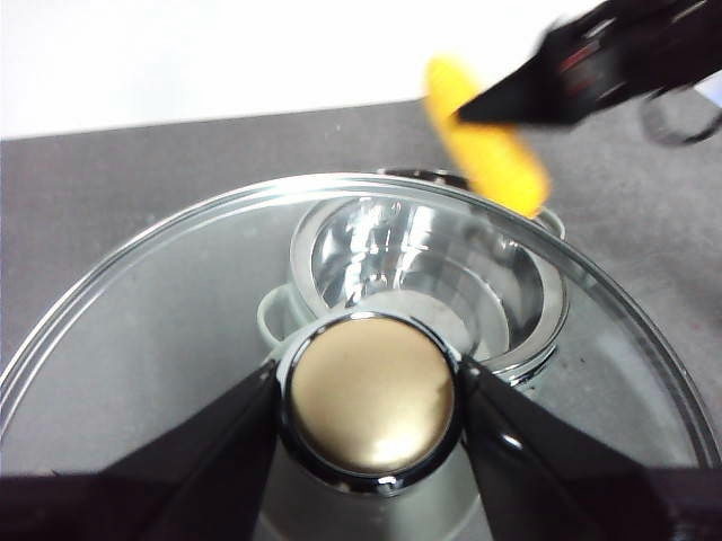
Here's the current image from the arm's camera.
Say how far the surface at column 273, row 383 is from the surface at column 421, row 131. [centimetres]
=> That's roughly 73.1 cm.
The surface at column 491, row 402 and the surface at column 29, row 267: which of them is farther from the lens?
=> That would be the surface at column 29, row 267.
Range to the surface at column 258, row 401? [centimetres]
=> That's 10.9 cm.
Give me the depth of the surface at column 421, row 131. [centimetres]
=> That's 80.3 cm.
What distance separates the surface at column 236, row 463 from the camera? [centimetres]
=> Close to 10.0 cm.
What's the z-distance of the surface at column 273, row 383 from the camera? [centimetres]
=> Somewhere near 12.3 cm.
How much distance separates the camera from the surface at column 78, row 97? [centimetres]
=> It's roughly 68.3 cm from the lens.
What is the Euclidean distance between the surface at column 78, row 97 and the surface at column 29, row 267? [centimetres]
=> About 26.5 cm, straight-line.
